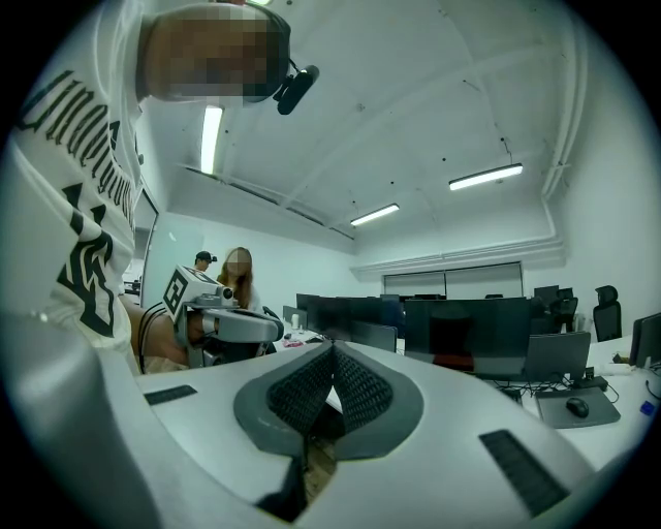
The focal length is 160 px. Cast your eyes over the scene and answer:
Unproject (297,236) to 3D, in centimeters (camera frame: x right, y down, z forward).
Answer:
(-93.4, -77.6, 405.9)

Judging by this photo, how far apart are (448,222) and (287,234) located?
3975 millimetres

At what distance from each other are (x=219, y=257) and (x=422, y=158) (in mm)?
4234

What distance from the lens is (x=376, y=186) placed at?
3.12 meters

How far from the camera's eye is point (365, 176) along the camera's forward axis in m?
2.86

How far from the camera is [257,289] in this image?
3133mm

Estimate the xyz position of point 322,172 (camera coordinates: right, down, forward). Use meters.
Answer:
(-0.207, -1.871, 2.857)

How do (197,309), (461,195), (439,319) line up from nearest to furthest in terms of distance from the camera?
(197,309) < (439,319) < (461,195)

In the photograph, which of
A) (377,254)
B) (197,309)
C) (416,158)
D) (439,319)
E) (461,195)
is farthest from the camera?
(377,254)

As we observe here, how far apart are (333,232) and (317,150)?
2.81m

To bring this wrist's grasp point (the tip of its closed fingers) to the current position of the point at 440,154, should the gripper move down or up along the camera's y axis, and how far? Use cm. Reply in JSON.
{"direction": "up", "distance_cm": 193.1}

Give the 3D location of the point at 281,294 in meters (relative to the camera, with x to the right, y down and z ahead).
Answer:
(-1.194, 0.690, 3.479)

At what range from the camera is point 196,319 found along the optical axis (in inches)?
6.17

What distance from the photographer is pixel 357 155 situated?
2374mm

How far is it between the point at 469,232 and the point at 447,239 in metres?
0.52

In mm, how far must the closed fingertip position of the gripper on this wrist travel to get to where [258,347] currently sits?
150

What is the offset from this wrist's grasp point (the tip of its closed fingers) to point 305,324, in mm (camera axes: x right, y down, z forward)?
(-360, 735, 1858)

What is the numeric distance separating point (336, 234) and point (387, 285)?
91.00 inches

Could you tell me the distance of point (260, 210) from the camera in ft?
11.47

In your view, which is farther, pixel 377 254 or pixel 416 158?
pixel 377 254

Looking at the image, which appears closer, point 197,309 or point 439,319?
point 197,309

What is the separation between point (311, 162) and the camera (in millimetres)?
2604

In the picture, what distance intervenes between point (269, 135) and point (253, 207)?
1.77 m

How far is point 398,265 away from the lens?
3.73m

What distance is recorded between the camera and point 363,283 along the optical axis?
511.0 centimetres

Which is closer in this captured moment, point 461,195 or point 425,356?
point 425,356

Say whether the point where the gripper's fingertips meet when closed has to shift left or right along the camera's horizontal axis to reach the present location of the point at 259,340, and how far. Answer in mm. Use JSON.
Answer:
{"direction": "left", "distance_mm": 77}
